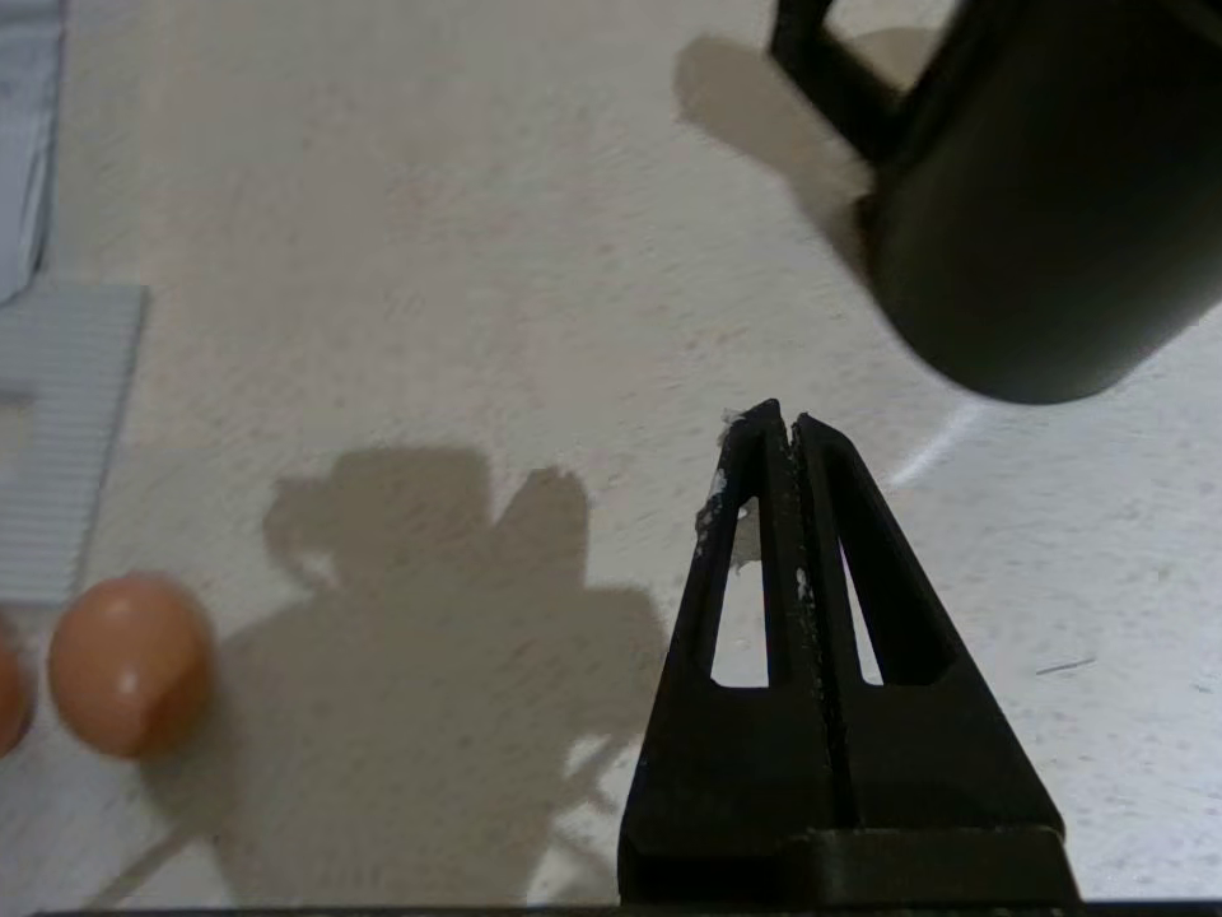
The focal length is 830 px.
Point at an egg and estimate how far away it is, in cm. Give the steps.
Position in the image: (130, 651)
Endpoints: (129, 575), (129, 758)
Apparent span = 758 - 575 = 183 px
Actual span ≈ 6.0 cm
Depth = focal length * actual span / apparent span = 830 * 6.0 / 183 = 27.2 cm
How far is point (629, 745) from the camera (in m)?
0.295
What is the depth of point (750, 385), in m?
0.331
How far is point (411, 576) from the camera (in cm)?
30.3
